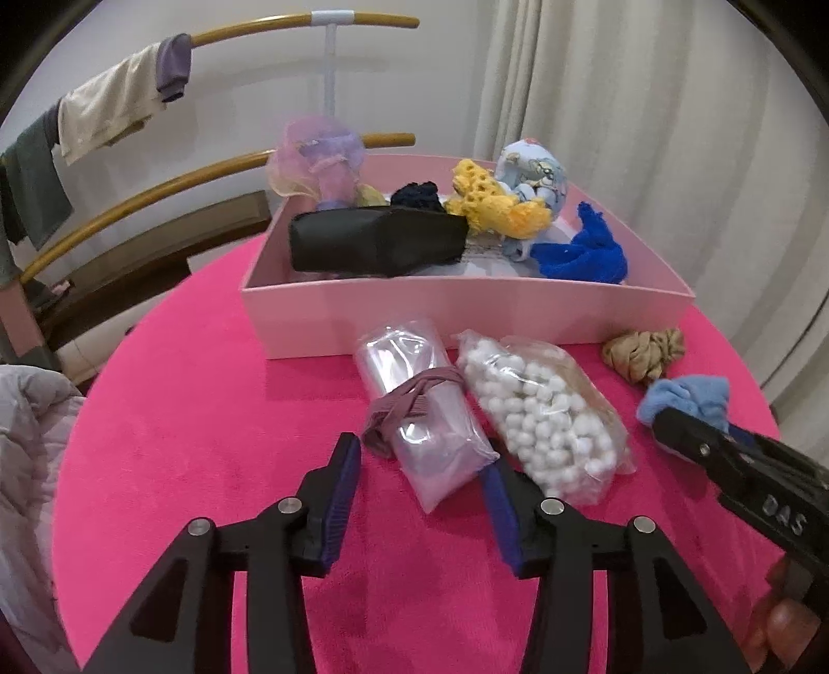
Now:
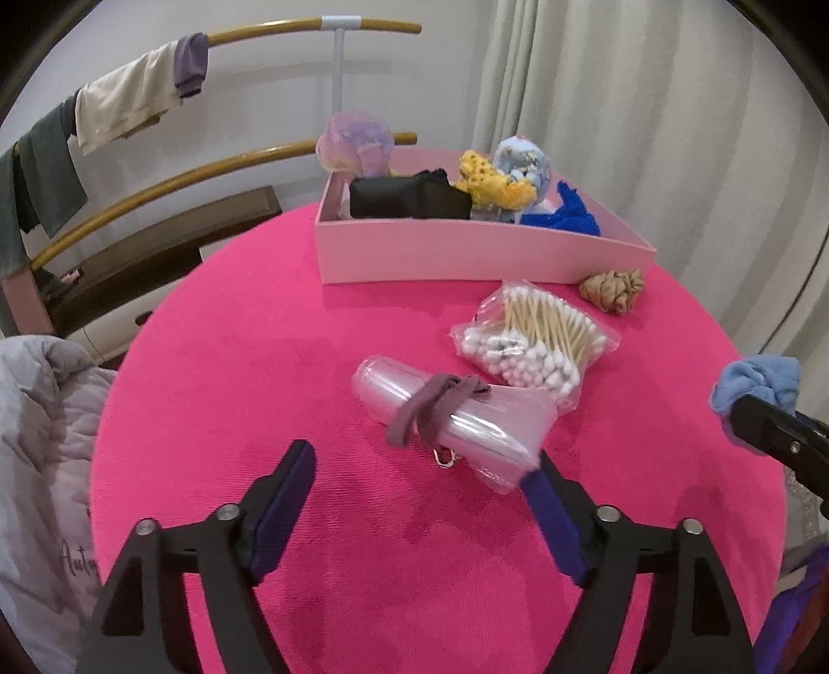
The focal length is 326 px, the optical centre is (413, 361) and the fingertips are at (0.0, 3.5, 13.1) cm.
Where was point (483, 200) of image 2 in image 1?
[483, 226]
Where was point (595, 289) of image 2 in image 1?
[623, 357]
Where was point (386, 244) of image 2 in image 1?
[341, 314]
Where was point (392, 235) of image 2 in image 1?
[348, 300]
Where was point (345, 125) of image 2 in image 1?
[305, 134]
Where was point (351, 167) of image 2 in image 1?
[309, 190]
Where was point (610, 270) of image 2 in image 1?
[644, 332]
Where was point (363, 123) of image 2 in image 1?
[329, 130]
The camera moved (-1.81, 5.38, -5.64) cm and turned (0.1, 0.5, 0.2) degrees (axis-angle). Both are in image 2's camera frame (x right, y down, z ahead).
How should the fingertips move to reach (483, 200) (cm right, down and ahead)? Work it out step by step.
In image 1: (483, 226)
Lens distortion: too large to triangulate
Estimated depth ~ 26.8 cm
Right of the camera ~ 6.4 cm
Down from the camera ~ -14.7 cm
Offset = (right, down, depth) - fingertips = (6.4, -14.7, 26.8) - (0.0, 3.5, 13.1) = (6.4, -18.2, 13.7) cm
Between the fingers? no
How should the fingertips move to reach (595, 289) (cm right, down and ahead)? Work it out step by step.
In image 1: (623, 357)
Lens distortion: too large to triangulate
Estimated depth ~ 22.0 cm
Right of the camera ~ 14.1 cm
Down from the camera ~ -5.6 cm
Offset = (right, down, depth) - fingertips = (14.1, -5.6, 22.0) - (0.0, 3.5, 13.1) = (14.1, -9.1, 8.9) cm
Between the fingers? no
